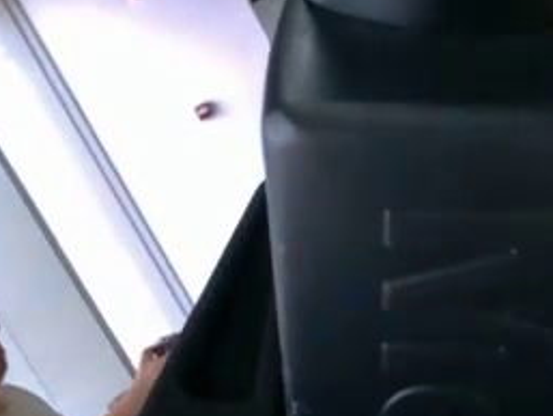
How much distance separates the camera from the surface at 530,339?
Looks like 0.06 m.

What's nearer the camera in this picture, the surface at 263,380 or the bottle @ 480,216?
The bottle @ 480,216 sits closer.

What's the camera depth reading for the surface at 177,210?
Around 3.58 m.

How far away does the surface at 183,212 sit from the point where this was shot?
I'd estimate 3.58 m.

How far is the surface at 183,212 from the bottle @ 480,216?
Close to 3.56 m.

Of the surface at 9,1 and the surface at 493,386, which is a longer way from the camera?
The surface at 9,1, it's more distant.

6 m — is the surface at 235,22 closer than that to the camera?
yes

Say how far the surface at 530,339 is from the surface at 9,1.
It comes to 3.71 m.

